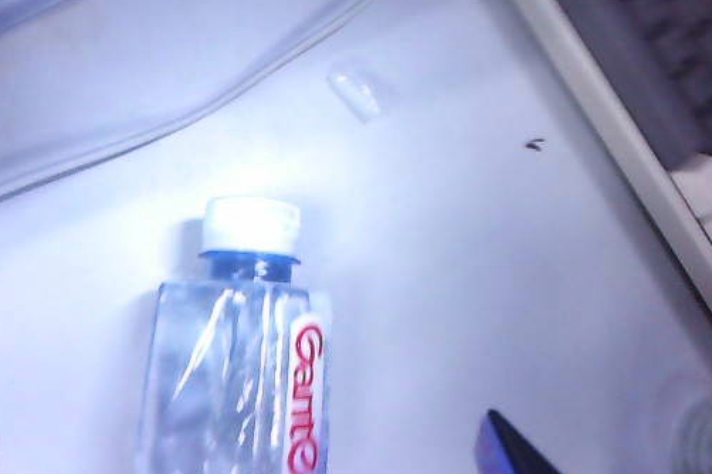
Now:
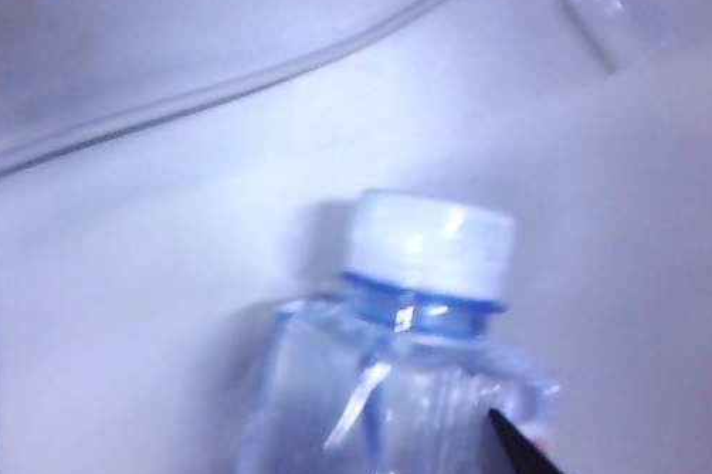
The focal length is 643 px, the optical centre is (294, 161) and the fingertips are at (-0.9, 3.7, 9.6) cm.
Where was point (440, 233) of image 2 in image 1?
[251, 214]
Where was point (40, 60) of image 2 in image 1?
out of view
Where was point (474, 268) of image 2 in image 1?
[278, 236]
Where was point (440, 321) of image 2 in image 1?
[261, 272]
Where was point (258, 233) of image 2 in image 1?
[140, 245]
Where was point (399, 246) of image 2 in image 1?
[233, 228]
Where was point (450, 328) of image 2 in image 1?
[267, 276]
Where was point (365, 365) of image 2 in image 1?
[218, 299]
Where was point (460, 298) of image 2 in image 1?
[271, 254]
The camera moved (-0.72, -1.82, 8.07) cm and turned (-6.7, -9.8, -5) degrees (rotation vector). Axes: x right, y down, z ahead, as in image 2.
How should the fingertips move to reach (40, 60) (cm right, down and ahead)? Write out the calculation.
Match in image 1: out of view, so can't triangulate
Estimated depth ≈ 14.9 cm
Right of the camera = (x - centre x) · depth / focal length = (40 - 294) · 14.9 / 643 = -5.9 cm
Down from the camera = (y - centre y) · depth / focal length = (60 - 161) · 14.9 / 643 = -2.3 cm
Offset = (right, down, depth) - fingertips = (-5.9, -2.3, 14.9) - (-0.9, 3.7, 9.6) = (-5.0, -6.0, 5.3) cm
Would the fingertips close on that exact spot? no
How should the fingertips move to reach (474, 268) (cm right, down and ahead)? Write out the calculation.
Match in image 1: (278, 236)
Lens distortion: small
With the camera's turn undone = (278, 236) rotated by (6.7, 9.8, 5) degrees = (385, 164)
Parallax in y = 164 - 268 = -104 px
Pixels from centre = 164 - 161 = 3 px
Depth = (focal length · move down - pixels from centre · move ahead) / parallax = (643 · (-1.82) - 3 · 8.07) / (-104) = (-1170.26 - 24.21) / (-104) = -1194.47 / (-104) = 11.5 cm
Right of the camera = (x - centre x) · depth / focal length = (474 - 294) · 11.5 / 643 = 3.2 cm
Down from the camera = (y - centre y) · depth / focal length = (268 - 161) · 11.5 / 643 = 1.9 cm
Offset = (right, down, depth) - fingertips = (3.2, 1.9, 11.5) - (-0.9, 3.7, 9.6) = (4.1, -1.8, 1.9) cm
Would the fingertips close on that exact spot? no
